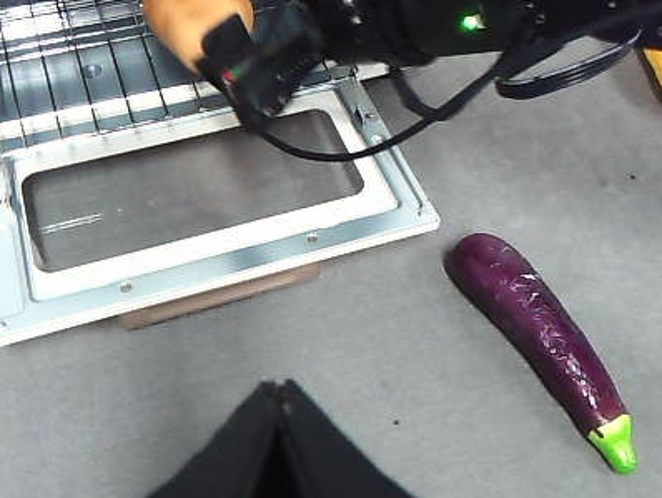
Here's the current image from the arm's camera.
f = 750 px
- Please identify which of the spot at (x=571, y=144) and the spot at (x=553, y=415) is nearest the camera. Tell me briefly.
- The closer one is the spot at (x=553, y=415).
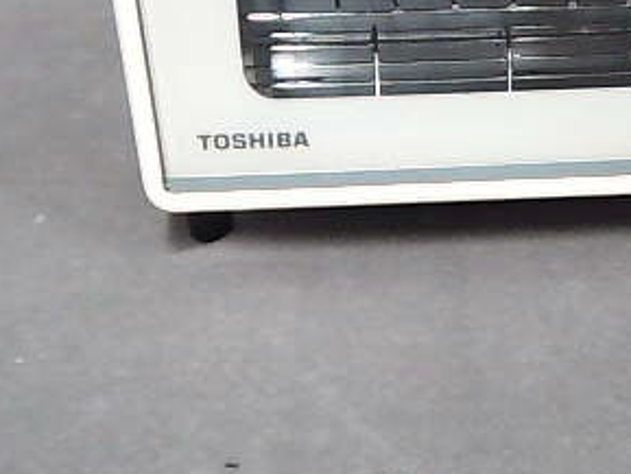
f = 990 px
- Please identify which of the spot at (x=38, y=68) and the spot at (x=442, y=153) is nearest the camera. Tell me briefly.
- The closer one is the spot at (x=442, y=153).
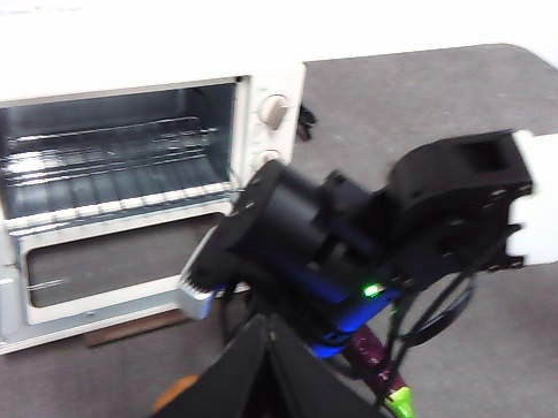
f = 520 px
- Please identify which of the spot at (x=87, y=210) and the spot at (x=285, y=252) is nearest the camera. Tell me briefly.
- The closer one is the spot at (x=285, y=252).
